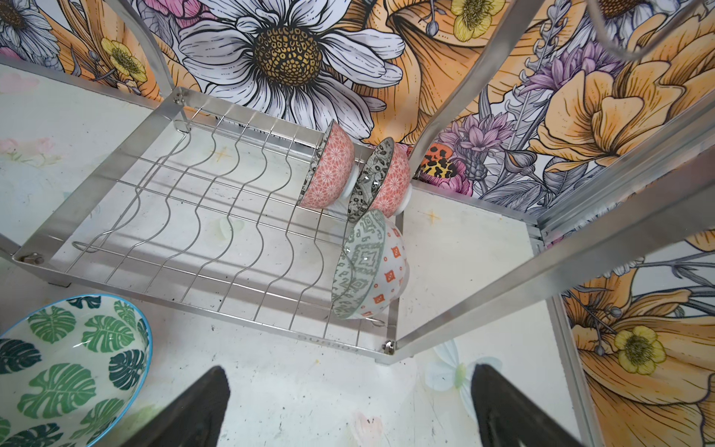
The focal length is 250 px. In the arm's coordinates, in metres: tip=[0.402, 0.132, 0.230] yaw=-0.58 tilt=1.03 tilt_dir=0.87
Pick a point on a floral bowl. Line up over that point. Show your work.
Floral bowl: at (75, 352)
Where the gripper would land: (308, 394)
Error right in the image: about -0.230 m
Error up in the image: about 0.033 m
Image right, in the arm's axes = (cos(yaw), sin(yaw)) = (cos(-0.58), sin(-0.58)) = (0.836, -0.548)
Image up, in the arm's axes = (-sin(yaw), cos(yaw)) = (0.548, 0.836)
Move = error right * image right + error up * image up = -0.230 * (0.836, -0.548) + 0.033 * (0.548, 0.836) = (-0.174, 0.154) m
New position = tip + move = (0.402, 0.132) + (-0.174, 0.154) = (0.228, 0.286) m
Distance to move = sqrt((-0.174)^2 + 0.154^2) = 0.232 m
Lined up already (within 0.02 m)? 0.232 >= 0.02, so no
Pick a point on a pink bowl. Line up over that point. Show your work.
Pink bowl: at (331, 176)
Where the gripper would land: (308, 394)
Error right in the image: about 0.004 m
Error up in the image: about 0.206 m
Image right, in the arm's axes = (cos(yaw), sin(yaw)) = (cos(-0.58), sin(-0.58)) = (0.836, -0.548)
Image up, in the arm's axes = (-sin(yaw), cos(yaw)) = (0.548, 0.836)
Move = error right * image right + error up * image up = 0.004 * (0.836, -0.548) + 0.206 * (0.548, 0.836) = (0.116, 0.170) m
New position = tip + move = (0.402, 0.132) + (0.116, 0.170) = (0.518, 0.302) m
Distance to move = sqrt(0.116^2 + 0.170^2) = 0.206 m
Lined up already (within 0.02 m)? 0.206 >= 0.02, so no
